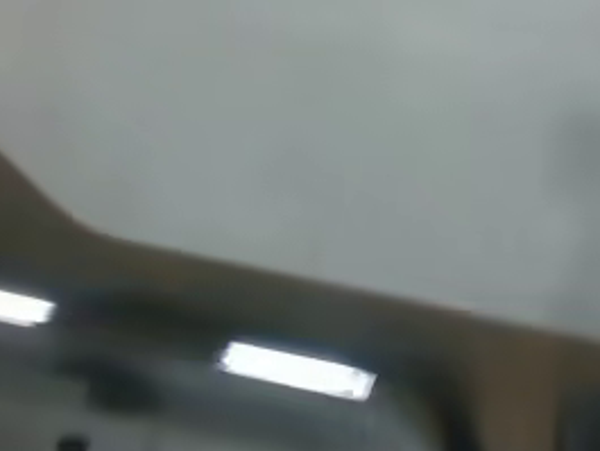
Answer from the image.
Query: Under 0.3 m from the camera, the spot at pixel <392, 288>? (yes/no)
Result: no
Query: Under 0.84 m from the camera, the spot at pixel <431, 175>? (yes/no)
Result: yes
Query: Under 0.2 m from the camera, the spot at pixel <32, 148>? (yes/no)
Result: no
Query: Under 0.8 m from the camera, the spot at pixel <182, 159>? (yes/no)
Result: yes
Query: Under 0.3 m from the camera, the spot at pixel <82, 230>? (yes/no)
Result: no
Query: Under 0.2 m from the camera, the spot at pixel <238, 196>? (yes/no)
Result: no
